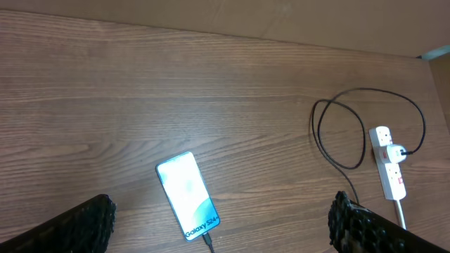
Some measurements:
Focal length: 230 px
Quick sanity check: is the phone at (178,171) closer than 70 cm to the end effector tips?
yes

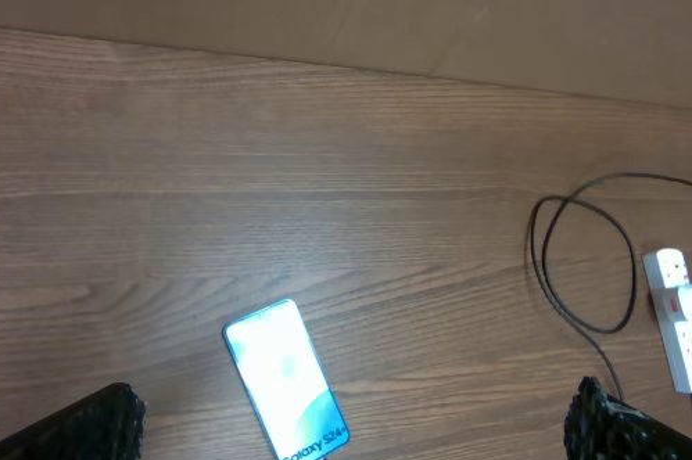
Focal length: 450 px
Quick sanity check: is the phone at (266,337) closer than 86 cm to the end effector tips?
yes

